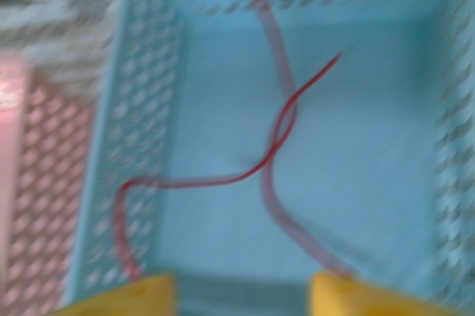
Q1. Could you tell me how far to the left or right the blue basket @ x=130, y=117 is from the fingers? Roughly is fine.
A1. 3 in to the left

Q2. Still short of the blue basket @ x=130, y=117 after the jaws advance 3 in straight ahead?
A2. yep

